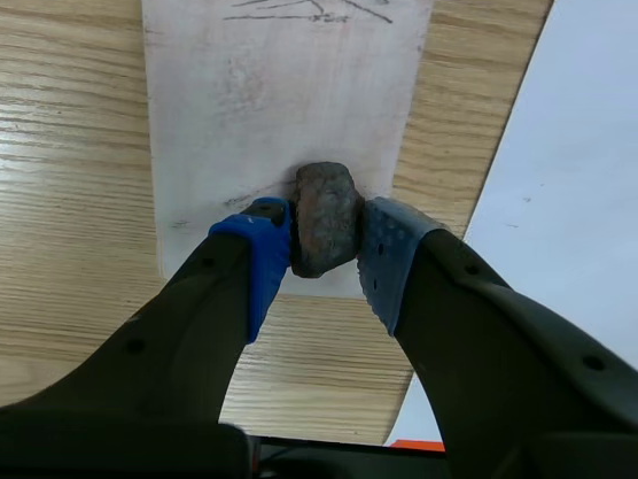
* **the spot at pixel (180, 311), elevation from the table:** 55 millimetres.
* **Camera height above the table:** 116 millimetres.
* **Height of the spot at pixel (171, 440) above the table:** 88 millimetres.
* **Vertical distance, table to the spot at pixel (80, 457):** 90 millimetres.
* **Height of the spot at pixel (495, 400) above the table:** 64 millimetres.
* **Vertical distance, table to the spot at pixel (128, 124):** 0 millimetres.
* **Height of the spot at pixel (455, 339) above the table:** 50 millimetres.
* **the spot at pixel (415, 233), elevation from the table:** 29 millimetres.
